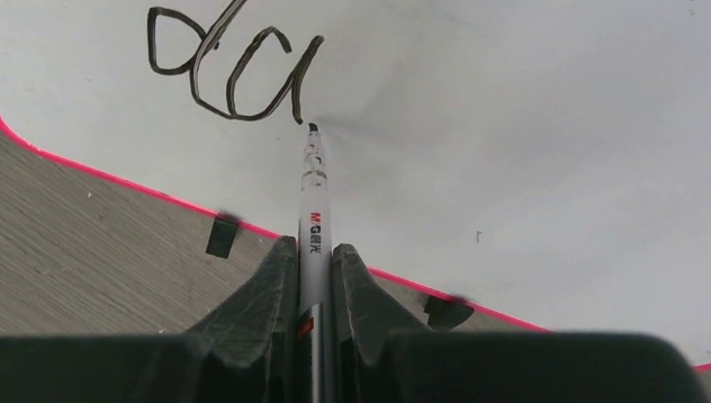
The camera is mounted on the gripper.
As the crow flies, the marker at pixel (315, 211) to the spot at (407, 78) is 5.4cm.
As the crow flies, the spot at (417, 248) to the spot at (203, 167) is 11.4cm.
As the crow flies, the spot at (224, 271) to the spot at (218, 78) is 15.3cm.
